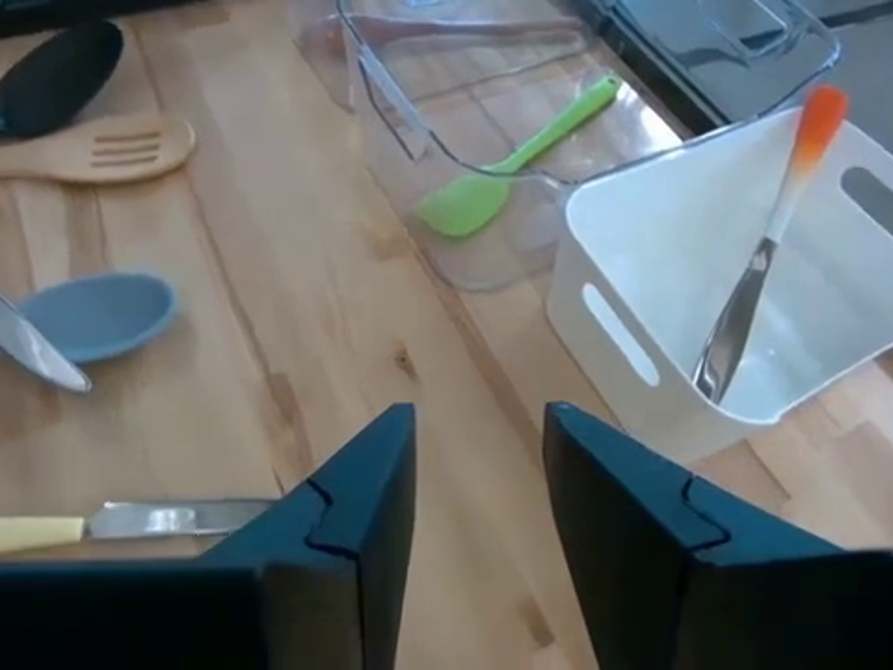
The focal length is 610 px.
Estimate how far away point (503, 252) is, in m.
0.376
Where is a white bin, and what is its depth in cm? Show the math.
Position in the image: (666, 220)
Opposite edges: (690, 143), (831, 380)
Apparent span = √((831 − 690)² + (380 − 143)²) = 276 px
Actual span ≈ 15.8 cm
Depth = focal length × actual span / apparent span = 610 × 15.8 / 276 = 34.9 cm
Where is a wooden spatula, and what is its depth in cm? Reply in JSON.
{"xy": [116, 149], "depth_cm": 39.0}
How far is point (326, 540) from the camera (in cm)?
6.1
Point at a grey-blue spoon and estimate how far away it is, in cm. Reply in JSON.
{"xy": [99, 315], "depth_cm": 31.4}
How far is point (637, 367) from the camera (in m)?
0.281
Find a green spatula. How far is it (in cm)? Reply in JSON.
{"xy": [460, 207], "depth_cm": 39.0}
